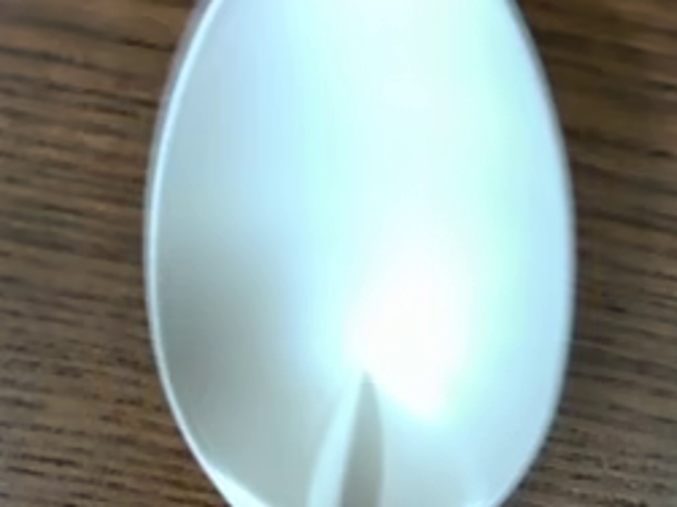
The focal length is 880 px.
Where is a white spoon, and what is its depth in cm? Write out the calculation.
Pixel: (362, 252)
Opposite edges: (152, 333), (567, 333)
Apparent span = 567 - 152 = 415 px
Actual span ~ 4.1 cm
Depth = focal length * actual span / apparent span = 880 * 4.1 / 415 = 8.7 cm
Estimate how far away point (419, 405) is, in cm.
8.7
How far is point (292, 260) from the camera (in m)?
0.084
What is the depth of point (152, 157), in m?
0.085
